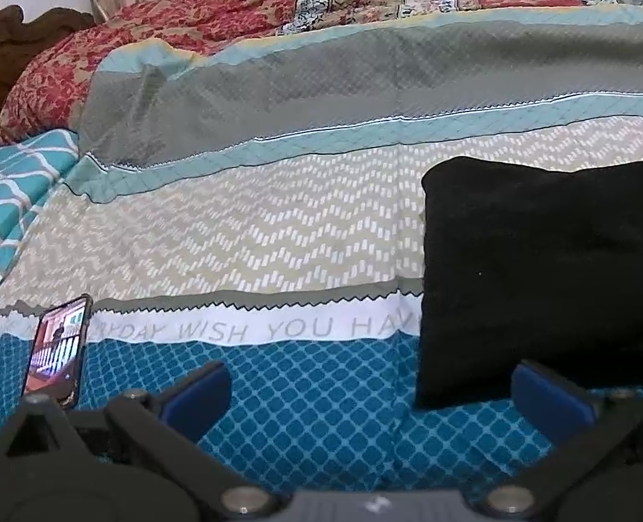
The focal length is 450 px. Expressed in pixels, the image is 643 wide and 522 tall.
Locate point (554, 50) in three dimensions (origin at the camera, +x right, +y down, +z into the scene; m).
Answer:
(0.371, -0.349, 0.606)

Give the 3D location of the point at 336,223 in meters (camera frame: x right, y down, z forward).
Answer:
(0.015, -0.037, 0.438)

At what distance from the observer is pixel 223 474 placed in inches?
2.67

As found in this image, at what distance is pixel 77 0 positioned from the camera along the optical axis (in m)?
1.177

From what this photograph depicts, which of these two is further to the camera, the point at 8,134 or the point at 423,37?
the point at 8,134

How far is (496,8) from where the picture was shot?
2.433ft

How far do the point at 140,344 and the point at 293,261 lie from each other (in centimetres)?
15.6

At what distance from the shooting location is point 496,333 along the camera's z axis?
241 mm

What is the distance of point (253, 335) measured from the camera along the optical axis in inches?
13.38

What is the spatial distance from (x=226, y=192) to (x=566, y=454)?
0.531 metres

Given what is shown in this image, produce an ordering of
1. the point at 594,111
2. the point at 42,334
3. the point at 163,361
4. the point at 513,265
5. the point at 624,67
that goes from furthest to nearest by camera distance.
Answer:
the point at 624,67, the point at 594,111, the point at 42,334, the point at 163,361, the point at 513,265

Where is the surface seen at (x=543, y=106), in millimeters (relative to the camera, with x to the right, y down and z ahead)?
(300, -215, 537)

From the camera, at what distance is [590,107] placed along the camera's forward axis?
49.5 centimetres

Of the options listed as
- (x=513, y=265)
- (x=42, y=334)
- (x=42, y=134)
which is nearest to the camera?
(x=513, y=265)

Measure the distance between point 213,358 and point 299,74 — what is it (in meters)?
0.568

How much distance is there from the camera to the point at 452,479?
21.8cm

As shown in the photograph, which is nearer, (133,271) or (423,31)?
(133,271)

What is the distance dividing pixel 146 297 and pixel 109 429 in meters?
0.346

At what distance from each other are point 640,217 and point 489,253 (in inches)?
4.49

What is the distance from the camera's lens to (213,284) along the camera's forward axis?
0.400m

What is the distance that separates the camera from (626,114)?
46.4 cm

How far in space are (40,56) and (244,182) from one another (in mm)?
774

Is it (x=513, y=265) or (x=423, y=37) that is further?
(x=423, y=37)
